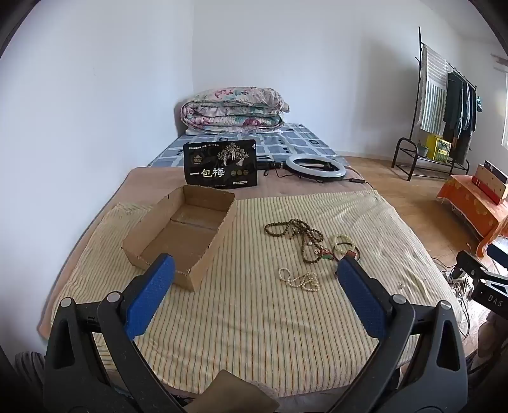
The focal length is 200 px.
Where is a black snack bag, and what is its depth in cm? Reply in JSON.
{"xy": [226, 165], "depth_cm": 61.1}
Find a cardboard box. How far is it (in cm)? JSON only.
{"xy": [187, 224], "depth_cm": 46.3}
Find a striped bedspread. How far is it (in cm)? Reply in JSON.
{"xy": [293, 340], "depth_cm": 24.4}
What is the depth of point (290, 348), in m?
0.232
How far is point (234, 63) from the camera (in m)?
1.410
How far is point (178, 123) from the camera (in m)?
1.273
